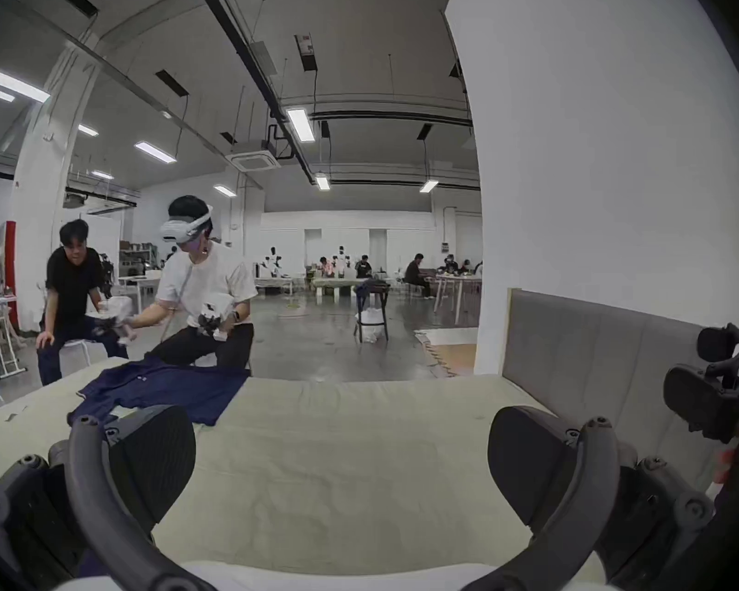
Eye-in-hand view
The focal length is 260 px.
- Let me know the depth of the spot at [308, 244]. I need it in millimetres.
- 8504 mm
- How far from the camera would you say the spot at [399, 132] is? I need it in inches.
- 296.5 in
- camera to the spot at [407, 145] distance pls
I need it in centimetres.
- 839.7 cm
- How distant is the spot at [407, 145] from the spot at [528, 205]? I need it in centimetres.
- 890.4 cm
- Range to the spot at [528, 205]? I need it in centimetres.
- 102.7 cm
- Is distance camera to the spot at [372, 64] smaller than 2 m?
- no
